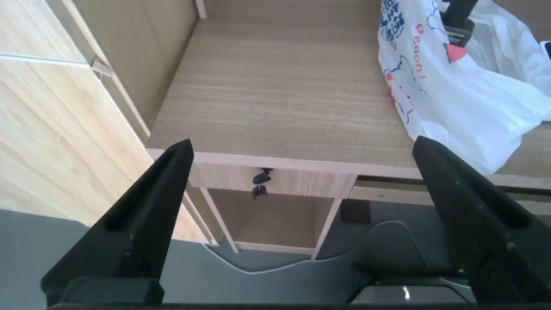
Where along the depth axis is point column 359, row 159, counting from the camera in cm? Answer in a sentence.
From the lens, point column 359, row 159 is about 37.1 centimeters away.
how far apart the bag at column 448, row 77 and point column 359, row 159
Report lengths in cm. Answer in a sentence.
The Euclidean distance from the bag at column 448, row 77 to point column 359, row 159 measures 13.7 centimeters.
the depth at the bag at column 448, row 77 in cm? Answer in a sentence.
The scene depth at the bag at column 448, row 77 is 32.2 centimeters.
Point column 536, row 251 is how far from the camera in cm? Answer in a sentence.
The distance from the camera to point column 536, row 251 is 7.2 centimeters.
